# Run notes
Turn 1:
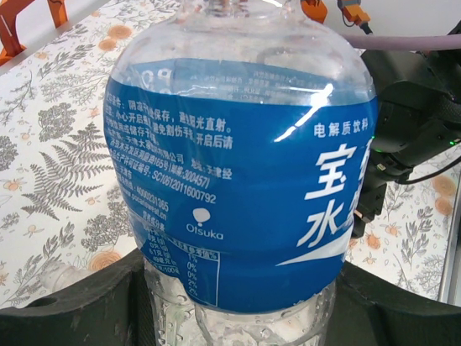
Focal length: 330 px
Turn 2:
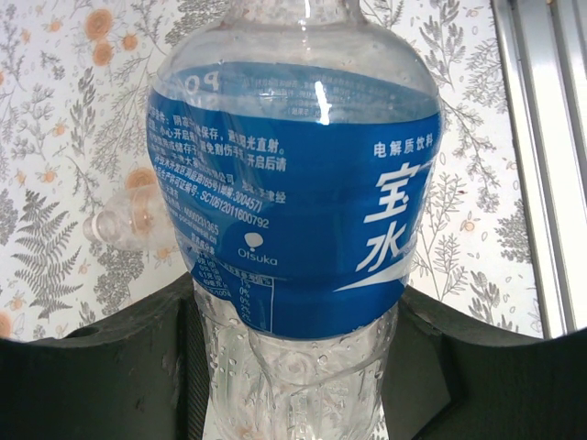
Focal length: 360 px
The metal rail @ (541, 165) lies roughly 26.9 cm from the fingertips.
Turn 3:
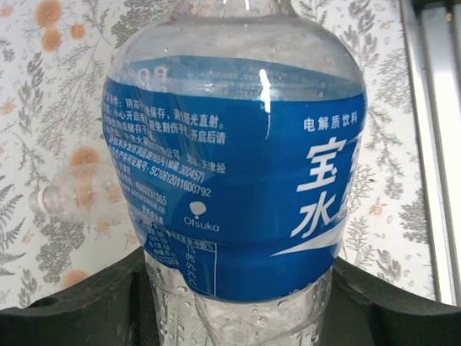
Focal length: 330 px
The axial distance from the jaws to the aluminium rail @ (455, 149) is 16.6 cm.
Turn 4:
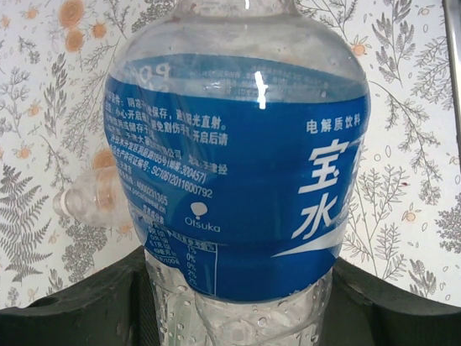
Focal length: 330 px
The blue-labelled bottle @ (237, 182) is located 9.4 cm from the end effector's fingertips.
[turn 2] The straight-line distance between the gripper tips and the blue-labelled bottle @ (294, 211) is 9.2 cm.
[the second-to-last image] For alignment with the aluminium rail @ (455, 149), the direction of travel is right.
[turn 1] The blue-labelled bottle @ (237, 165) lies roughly 9.5 cm from the fingertips.
